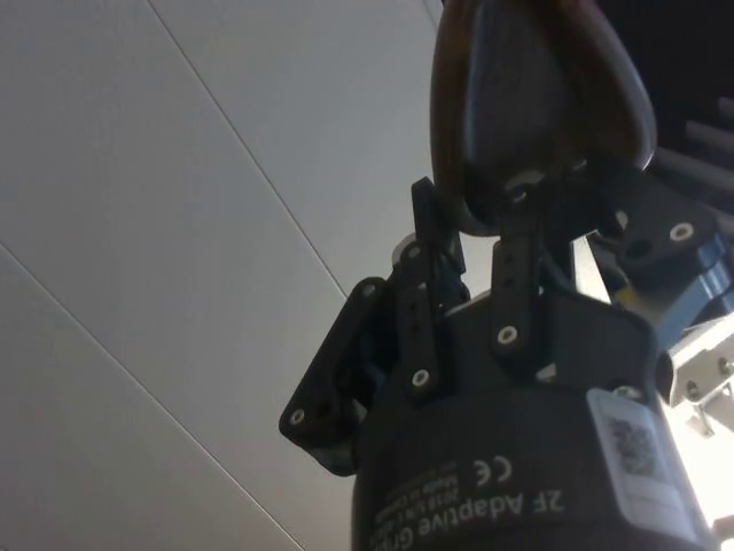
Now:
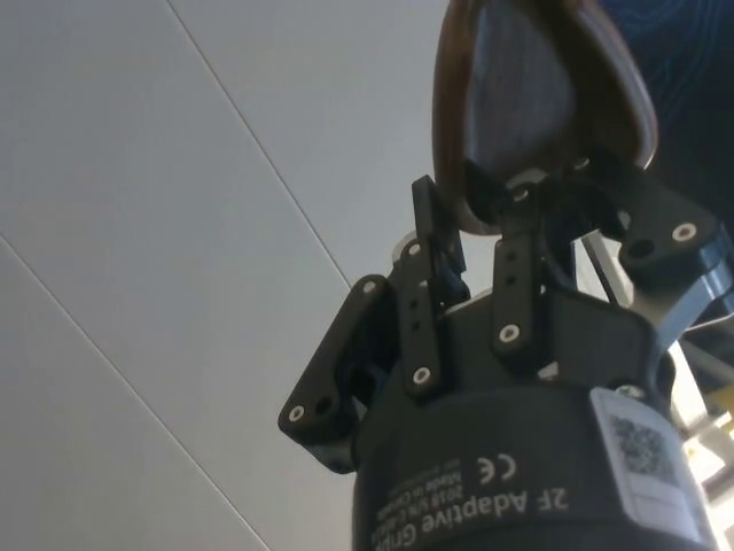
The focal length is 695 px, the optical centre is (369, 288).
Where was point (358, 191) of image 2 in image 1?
[285, 98]
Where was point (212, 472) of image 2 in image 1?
[149, 384]
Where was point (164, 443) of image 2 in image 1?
[98, 358]
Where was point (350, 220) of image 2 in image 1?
[278, 129]
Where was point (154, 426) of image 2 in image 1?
[86, 342]
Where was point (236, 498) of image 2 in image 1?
[175, 408]
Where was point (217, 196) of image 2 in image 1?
[138, 104]
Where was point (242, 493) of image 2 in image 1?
[180, 403]
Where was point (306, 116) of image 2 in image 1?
[228, 17]
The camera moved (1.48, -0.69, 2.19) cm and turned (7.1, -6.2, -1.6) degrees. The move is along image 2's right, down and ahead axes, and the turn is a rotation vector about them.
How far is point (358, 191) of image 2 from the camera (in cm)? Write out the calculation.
Same point in image 1: (285, 98)
Lens distortion: small
With the camera's turn undone = (285, 98) rotated by (-7.1, 6.2, 1.6) degrees = (366, 188)
Shift in x = 366 - 358 = 8 px, too small to triangulate
Depth by eye ≈ 127.9 cm
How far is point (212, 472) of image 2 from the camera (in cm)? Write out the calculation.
Same point in image 1: (149, 384)
Lens distortion: small
With the camera's turn undone = (149, 384) rotated by (-7.1, 6.2, 1.6) degrees = (221, 465)
Shift in x = 221 - 212 = 9 px, too small to triangulate
Depth by eye ≈ 138.9 cm
